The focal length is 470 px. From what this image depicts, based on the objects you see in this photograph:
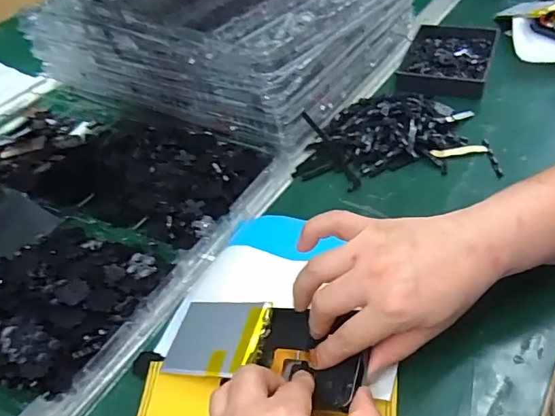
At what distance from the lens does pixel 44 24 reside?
2.247 feet

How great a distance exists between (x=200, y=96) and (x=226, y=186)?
0.126 meters

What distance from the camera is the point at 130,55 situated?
60.8cm

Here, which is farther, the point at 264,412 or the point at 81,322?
the point at 81,322

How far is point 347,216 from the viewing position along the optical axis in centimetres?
31.4

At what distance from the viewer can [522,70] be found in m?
0.563

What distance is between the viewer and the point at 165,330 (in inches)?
15.94

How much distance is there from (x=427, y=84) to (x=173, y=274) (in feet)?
1.244

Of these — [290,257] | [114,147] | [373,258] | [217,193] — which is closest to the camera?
[373,258]

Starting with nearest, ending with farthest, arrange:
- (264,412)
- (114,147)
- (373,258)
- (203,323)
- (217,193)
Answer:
1. (264,412)
2. (373,258)
3. (203,323)
4. (217,193)
5. (114,147)

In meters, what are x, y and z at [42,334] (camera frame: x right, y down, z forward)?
(-0.169, 0.095, 0.373)

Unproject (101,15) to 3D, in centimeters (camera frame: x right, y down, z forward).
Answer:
(-20.1, -22.4, 62.3)

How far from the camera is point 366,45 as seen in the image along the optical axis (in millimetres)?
595

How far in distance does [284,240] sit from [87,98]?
0.419 meters

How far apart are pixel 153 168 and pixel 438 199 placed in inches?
11.50

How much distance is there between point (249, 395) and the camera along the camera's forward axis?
263mm

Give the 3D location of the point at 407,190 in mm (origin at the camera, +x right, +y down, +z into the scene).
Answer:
(136, -17, 474)

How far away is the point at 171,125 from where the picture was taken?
2.062 ft

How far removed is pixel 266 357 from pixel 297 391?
0.088 m

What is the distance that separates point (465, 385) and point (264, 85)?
1.135 ft

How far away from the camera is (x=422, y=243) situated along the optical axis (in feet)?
0.970

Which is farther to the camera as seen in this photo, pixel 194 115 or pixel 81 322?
pixel 194 115

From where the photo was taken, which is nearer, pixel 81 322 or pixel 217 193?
pixel 81 322
